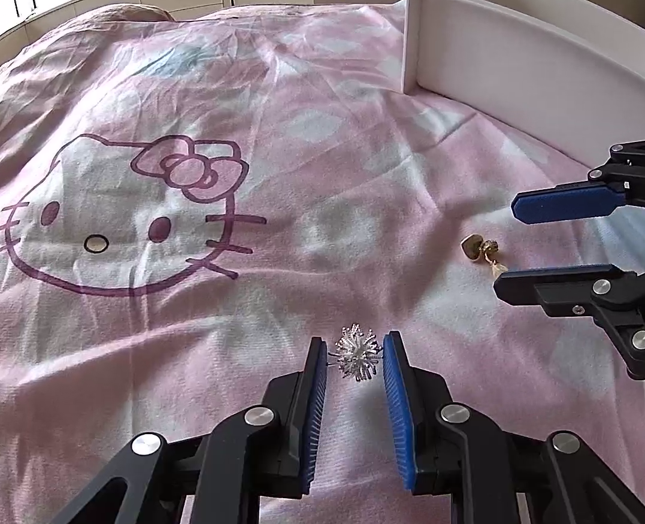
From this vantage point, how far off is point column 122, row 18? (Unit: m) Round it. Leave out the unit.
0.37
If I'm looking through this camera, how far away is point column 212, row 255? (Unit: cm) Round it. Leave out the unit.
17
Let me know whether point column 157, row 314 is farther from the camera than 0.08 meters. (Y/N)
Y.
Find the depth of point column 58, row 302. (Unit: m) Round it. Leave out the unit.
0.14
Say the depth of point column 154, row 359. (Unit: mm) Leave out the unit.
137
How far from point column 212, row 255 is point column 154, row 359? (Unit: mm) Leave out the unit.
58
